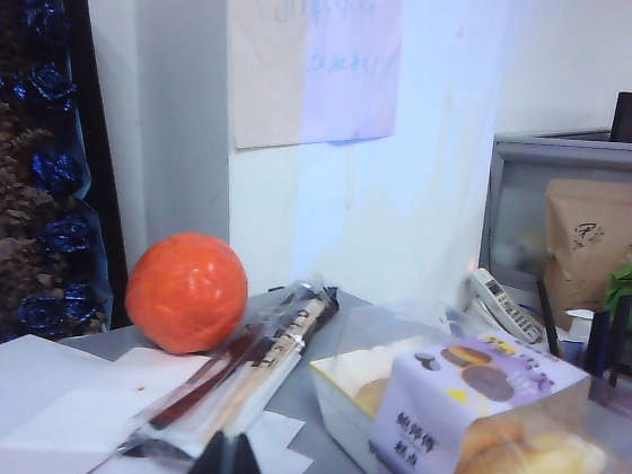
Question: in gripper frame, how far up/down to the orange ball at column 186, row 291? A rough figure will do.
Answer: down 10 cm

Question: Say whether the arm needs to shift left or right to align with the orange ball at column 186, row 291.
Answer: left

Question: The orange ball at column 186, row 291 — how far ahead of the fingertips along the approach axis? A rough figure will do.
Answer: 18 cm

